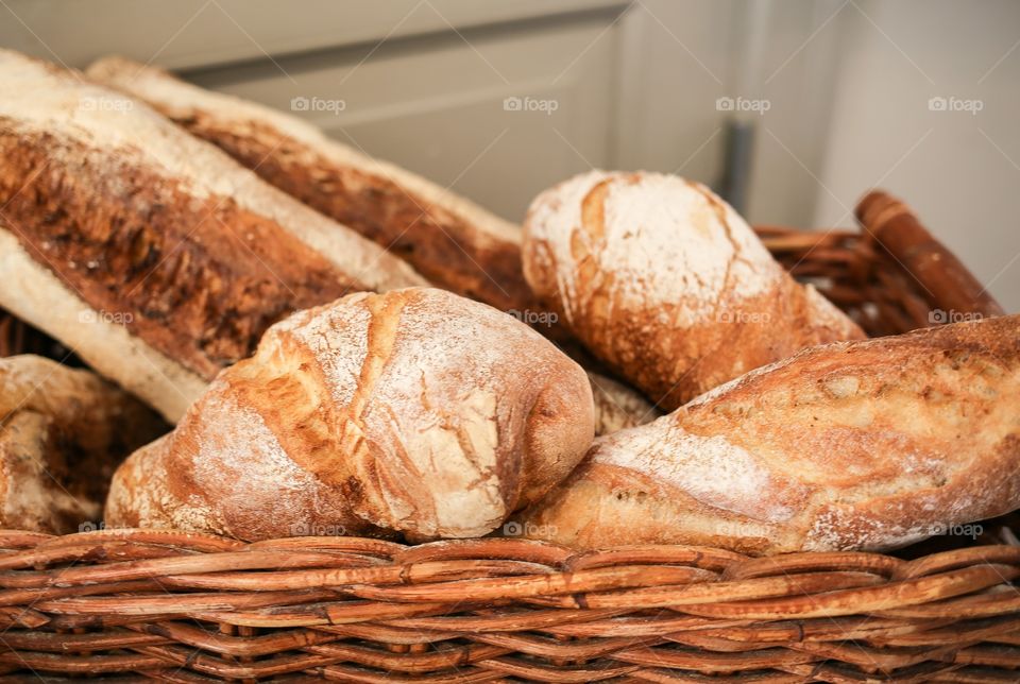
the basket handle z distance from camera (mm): 690
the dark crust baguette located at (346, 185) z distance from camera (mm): 697
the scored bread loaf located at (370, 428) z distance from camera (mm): 497
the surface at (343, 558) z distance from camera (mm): 478
